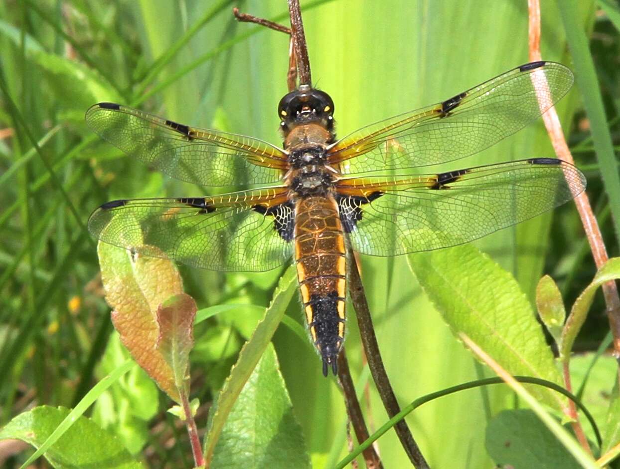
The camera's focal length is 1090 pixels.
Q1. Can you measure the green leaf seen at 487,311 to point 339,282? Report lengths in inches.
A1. 1.0 inches

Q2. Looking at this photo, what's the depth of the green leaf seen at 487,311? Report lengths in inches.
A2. 5.7 inches

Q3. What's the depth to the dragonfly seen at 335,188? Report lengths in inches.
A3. 7.0 inches

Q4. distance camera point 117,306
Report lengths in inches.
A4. 5.4 inches

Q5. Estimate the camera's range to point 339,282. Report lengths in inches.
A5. 6.4 inches

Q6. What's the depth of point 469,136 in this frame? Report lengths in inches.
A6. 6.8 inches

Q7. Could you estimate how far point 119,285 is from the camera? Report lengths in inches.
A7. 5.4 inches

